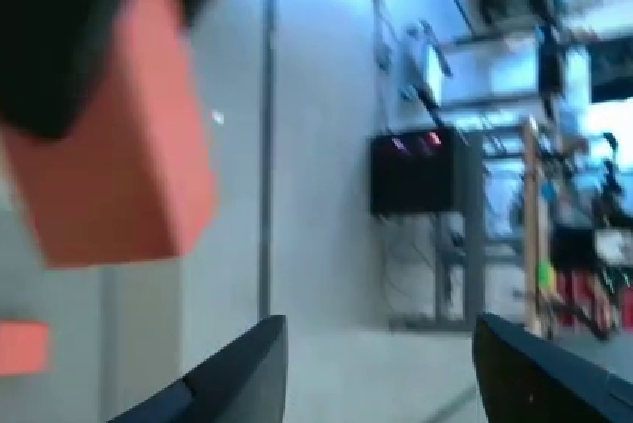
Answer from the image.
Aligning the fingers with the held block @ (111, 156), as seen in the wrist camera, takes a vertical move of 38mm up.
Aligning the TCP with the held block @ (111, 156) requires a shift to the left.
